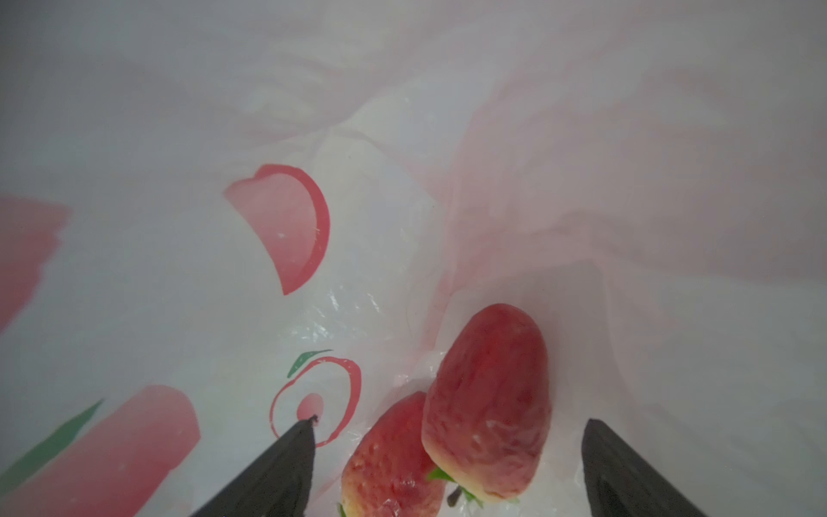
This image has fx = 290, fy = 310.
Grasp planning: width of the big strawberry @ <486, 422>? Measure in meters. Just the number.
0.047
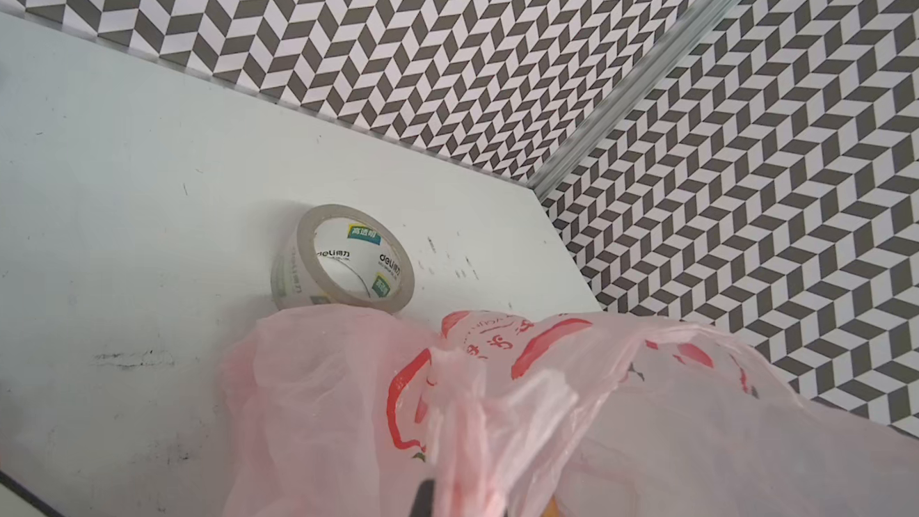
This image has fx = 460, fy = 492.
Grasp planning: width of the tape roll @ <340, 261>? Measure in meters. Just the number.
0.107
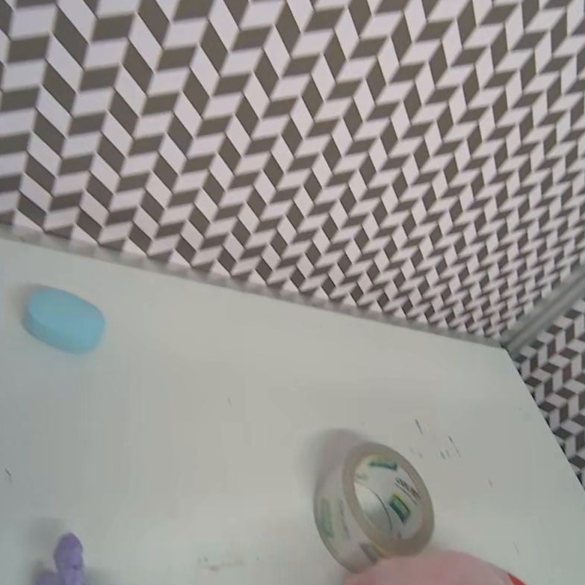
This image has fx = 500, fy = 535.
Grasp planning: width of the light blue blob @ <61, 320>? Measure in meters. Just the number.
0.042
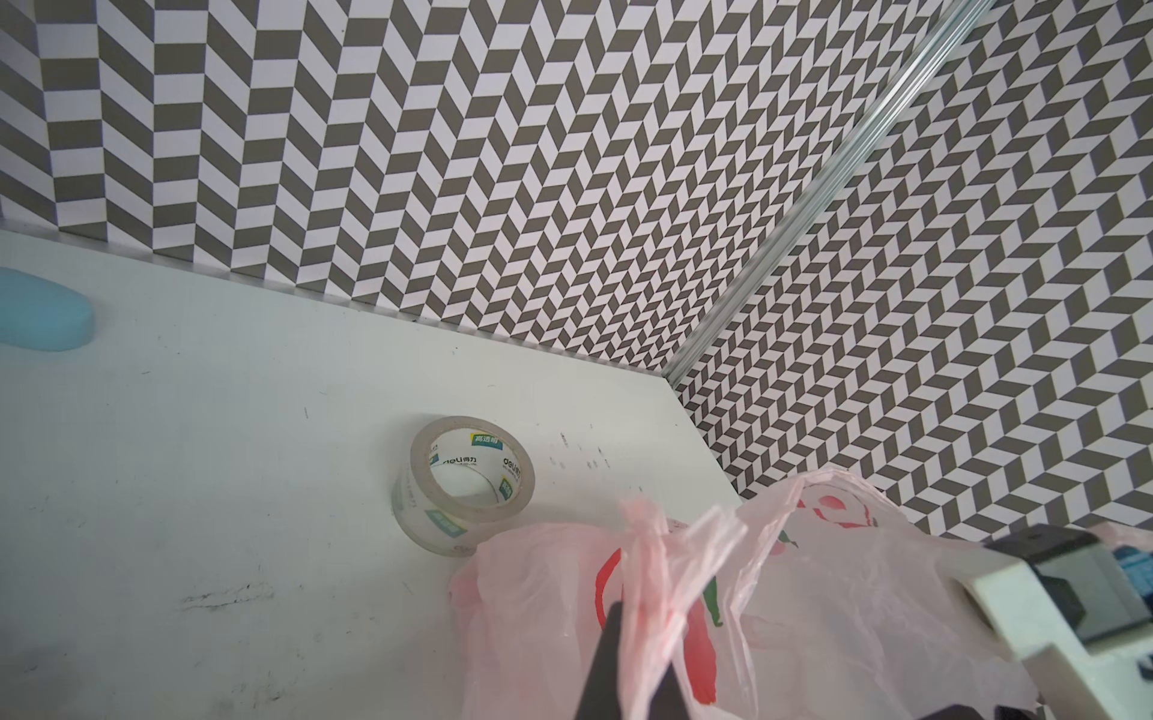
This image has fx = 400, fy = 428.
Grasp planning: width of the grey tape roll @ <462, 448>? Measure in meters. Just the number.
0.090
